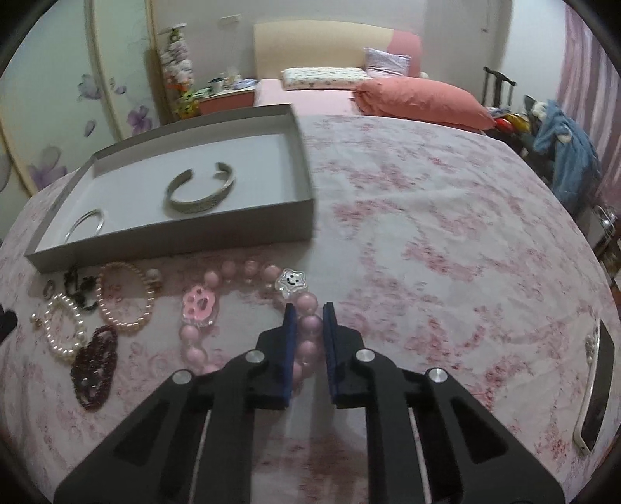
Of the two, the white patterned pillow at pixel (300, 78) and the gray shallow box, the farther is the white patterned pillow.
